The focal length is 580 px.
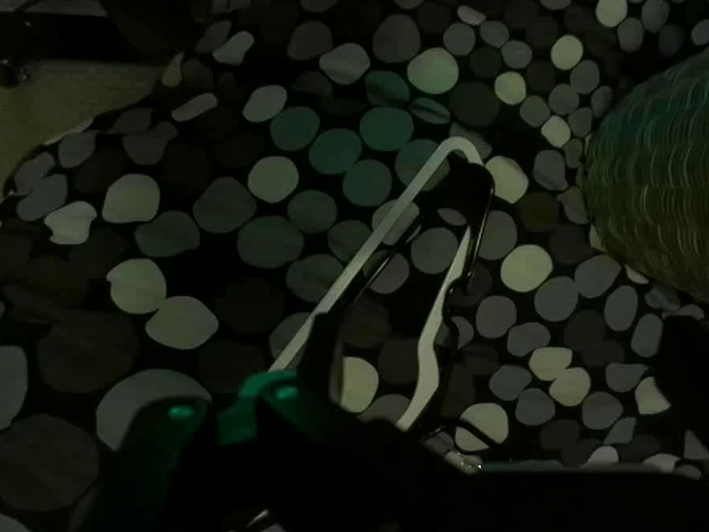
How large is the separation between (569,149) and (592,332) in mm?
177

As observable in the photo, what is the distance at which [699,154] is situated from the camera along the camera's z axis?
38.2 cm

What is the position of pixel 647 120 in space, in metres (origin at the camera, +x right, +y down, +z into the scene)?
(0.232, -0.116, 0.452)

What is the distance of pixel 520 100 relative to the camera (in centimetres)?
53.3

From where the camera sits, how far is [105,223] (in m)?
0.531

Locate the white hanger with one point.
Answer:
(386, 229)

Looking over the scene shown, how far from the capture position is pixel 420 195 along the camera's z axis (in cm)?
51.3

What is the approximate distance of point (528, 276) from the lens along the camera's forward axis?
537 millimetres

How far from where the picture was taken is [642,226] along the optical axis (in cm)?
46.0

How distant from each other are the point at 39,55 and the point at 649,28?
1074 millimetres

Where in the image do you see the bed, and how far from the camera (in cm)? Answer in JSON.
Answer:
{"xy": [505, 336], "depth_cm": 54.0}

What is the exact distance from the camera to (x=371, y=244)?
509 millimetres

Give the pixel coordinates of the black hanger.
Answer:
[478,214]

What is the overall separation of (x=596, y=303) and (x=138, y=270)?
421mm

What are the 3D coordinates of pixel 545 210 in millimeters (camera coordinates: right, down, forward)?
(177, -51, 536)

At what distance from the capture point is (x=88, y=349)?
501 millimetres

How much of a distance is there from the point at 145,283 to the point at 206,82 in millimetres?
193

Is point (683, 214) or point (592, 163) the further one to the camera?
point (592, 163)

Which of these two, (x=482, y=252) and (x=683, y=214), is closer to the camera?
(x=683, y=214)
